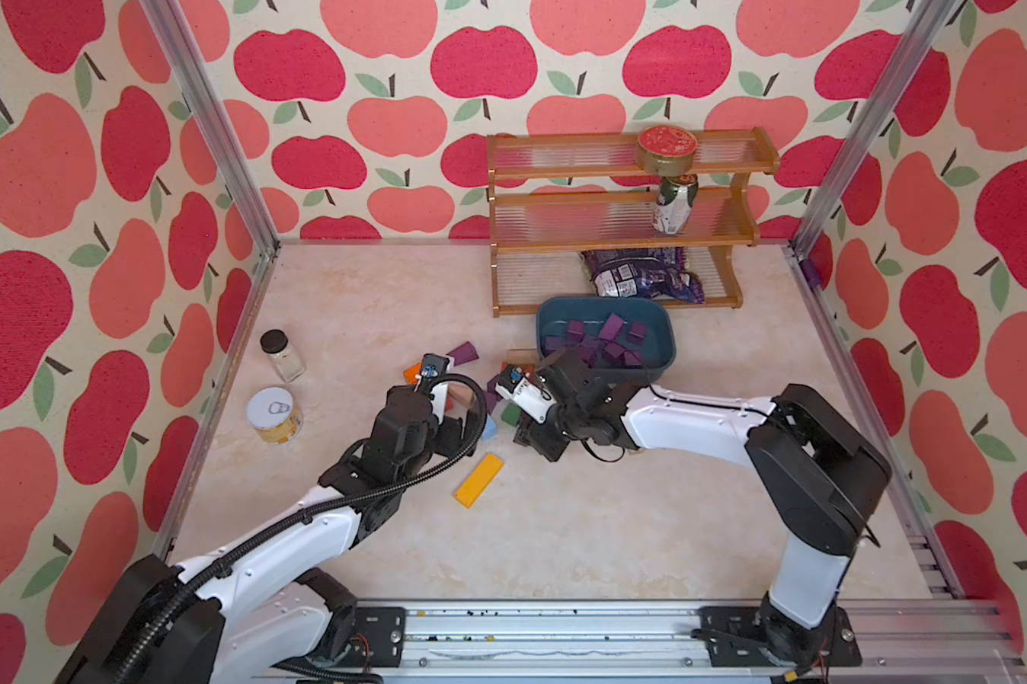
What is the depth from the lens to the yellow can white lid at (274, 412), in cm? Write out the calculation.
Edge pixels: (253, 391), (295, 433)
Real span ≈ 10.0 cm
Apparent span = sqrt((295 - 253)^2 + (433 - 391)^2) = 59 px
Focal length ≈ 560 px
Distance = focal length * real span / apparent span = 560 * 10.0 / 59 = 94.9 cm
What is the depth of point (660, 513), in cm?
86.7
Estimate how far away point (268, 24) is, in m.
0.92
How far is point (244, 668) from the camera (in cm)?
53.1
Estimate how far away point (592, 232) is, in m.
1.25
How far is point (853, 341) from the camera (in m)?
1.09
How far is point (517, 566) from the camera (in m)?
0.82
